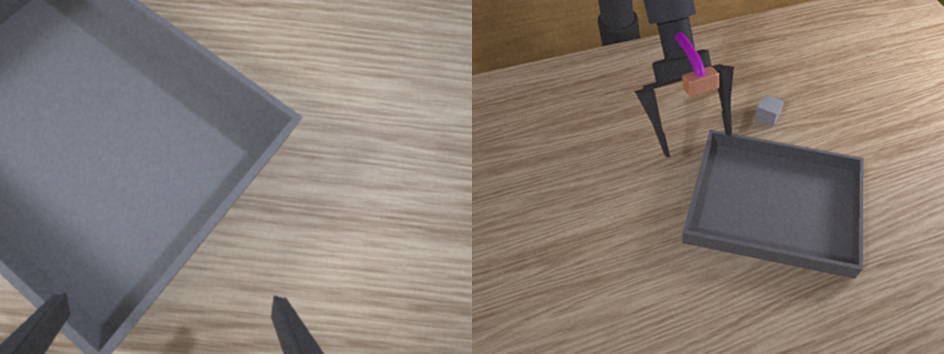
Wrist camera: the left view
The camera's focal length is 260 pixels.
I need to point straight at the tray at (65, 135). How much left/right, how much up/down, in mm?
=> left 96; up 81
